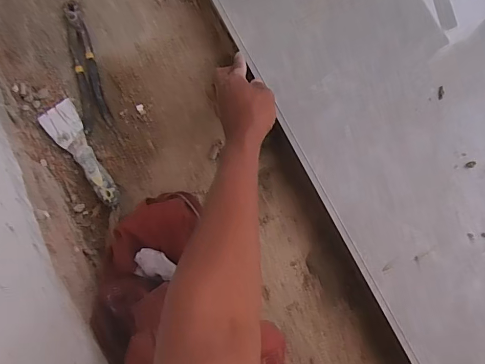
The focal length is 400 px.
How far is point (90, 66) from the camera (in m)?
0.641
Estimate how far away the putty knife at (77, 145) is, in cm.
63.4
